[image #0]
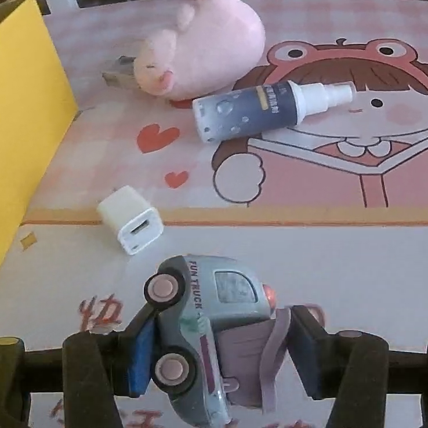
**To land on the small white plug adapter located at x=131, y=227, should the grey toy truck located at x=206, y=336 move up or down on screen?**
up

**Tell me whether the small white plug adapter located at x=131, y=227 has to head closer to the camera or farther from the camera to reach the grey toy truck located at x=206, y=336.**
closer

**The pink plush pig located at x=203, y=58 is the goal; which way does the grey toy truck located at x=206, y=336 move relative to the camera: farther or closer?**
farther

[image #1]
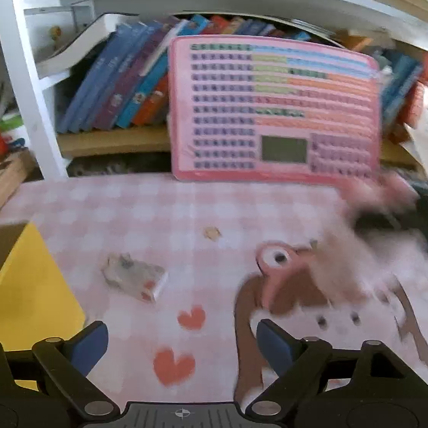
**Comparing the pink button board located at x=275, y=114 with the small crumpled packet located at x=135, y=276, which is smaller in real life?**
the small crumpled packet

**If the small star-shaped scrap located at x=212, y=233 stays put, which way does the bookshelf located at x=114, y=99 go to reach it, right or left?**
right

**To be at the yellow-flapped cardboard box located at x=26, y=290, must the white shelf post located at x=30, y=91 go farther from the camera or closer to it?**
closer

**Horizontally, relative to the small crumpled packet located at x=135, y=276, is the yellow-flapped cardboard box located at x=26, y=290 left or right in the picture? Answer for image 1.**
left

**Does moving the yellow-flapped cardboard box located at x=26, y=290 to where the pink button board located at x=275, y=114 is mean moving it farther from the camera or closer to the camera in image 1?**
farther

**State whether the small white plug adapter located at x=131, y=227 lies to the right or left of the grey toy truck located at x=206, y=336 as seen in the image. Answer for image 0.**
left

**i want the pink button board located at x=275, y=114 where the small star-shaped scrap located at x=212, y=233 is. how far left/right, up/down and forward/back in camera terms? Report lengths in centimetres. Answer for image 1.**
left 9.4 centimetres / down 17.1 centimetres / back 2.4 centimetres

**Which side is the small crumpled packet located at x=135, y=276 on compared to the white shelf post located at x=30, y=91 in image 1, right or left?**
right

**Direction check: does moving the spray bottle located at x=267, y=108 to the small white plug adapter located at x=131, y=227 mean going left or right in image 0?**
left

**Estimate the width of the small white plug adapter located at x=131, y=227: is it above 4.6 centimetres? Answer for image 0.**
no

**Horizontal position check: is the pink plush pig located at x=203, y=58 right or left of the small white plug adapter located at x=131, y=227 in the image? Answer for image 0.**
right

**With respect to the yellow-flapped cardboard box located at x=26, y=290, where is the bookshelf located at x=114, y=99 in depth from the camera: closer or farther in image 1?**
farther

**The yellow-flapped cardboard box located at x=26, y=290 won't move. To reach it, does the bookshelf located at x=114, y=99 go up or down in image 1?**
down

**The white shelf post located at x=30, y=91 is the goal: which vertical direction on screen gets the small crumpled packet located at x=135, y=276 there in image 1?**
up

